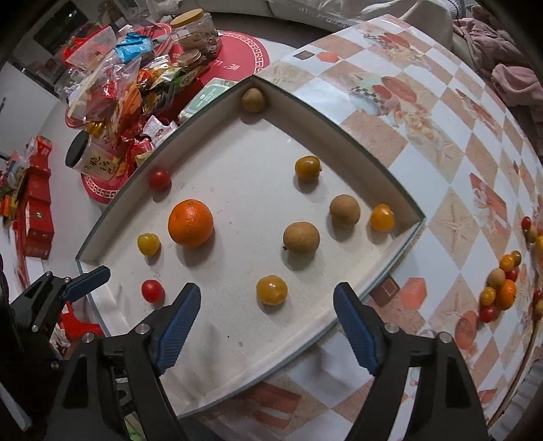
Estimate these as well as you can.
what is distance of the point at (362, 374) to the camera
14.5 cm.
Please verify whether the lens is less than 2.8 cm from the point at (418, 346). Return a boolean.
False
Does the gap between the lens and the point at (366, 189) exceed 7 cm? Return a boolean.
True
